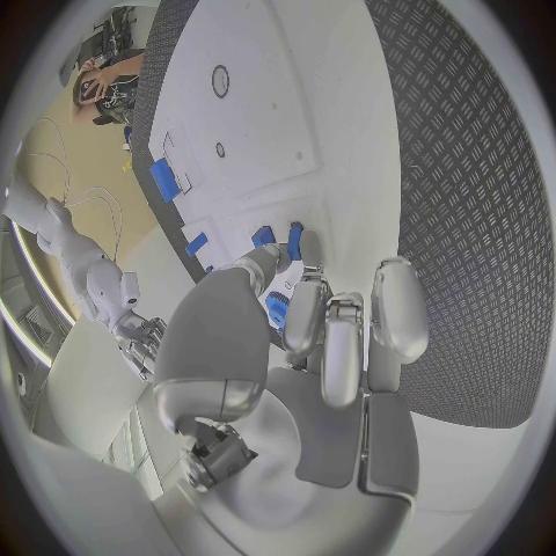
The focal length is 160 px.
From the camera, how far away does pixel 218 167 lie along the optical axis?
0.145 metres

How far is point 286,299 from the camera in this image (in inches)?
8.39

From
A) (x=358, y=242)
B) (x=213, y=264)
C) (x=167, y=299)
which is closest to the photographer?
(x=358, y=242)

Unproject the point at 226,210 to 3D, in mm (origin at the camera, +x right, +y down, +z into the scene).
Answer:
(-66, -70, 183)

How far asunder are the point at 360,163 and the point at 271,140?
0.204 ft

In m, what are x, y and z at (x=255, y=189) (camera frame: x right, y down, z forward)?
(-0.022, -0.065, 0.131)

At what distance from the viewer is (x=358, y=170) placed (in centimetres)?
8.2

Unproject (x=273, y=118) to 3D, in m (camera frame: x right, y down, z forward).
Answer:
(-0.004, -0.087, 0.085)

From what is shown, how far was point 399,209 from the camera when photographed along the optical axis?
0.265ft

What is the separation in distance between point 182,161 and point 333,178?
0.578 feet

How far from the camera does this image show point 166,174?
200mm

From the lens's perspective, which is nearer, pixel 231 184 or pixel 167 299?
pixel 231 184

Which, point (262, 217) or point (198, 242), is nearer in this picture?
point (262, 217)

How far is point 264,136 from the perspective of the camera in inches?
3.78

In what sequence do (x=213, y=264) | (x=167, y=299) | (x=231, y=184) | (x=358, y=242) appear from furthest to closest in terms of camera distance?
(x=167, y=299) → (x=213, y=264) → (x=231, y=184) → (x=358, y=242)

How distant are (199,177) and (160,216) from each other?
453mm

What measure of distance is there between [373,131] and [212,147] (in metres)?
0.145

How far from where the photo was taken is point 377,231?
96mm

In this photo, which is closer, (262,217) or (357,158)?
(357,158)

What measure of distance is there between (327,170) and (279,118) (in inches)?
1.68

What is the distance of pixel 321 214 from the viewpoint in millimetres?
109

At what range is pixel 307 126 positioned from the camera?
8.0 centimetres

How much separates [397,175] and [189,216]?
324 millimetres
